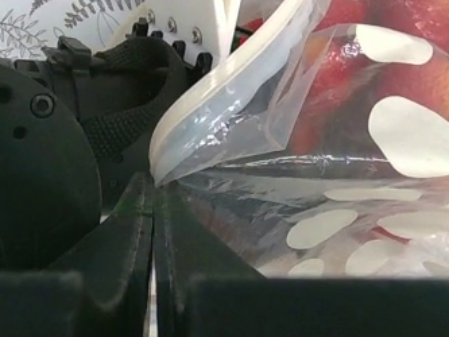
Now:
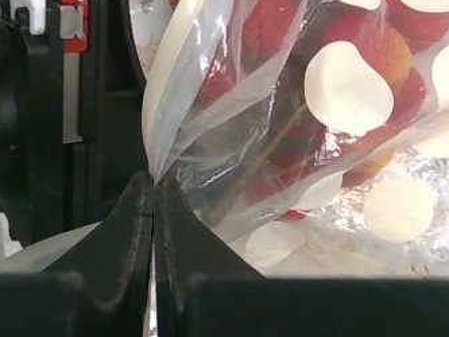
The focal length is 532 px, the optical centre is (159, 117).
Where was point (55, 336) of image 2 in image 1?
on the gripper
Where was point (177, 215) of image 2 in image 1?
on the gripper
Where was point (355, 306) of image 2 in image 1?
on the gripper
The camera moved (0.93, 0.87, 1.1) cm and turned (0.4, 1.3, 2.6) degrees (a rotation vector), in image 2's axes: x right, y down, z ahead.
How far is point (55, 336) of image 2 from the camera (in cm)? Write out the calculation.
Same point in image 1: it moves with the camera, so can't triangulate
Depth: about 3.3 cm
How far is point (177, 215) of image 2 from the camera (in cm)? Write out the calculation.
Same point in image 1: it moves with the camera, so can't triangulate
Depth: about 10.9 cm
